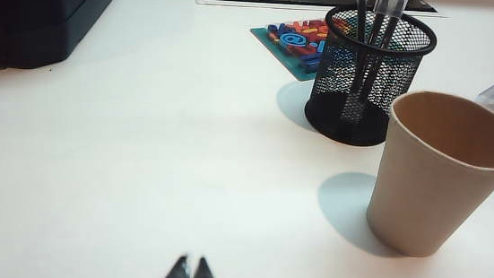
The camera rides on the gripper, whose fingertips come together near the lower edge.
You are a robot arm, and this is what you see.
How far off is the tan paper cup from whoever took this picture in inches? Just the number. 8.8
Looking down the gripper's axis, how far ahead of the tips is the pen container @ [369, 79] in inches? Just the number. 9.3
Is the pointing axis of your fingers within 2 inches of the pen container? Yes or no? no
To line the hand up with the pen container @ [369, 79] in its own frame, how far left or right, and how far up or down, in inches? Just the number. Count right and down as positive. +4.7, +2.3
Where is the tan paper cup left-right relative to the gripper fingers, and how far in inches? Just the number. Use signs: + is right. +4.9
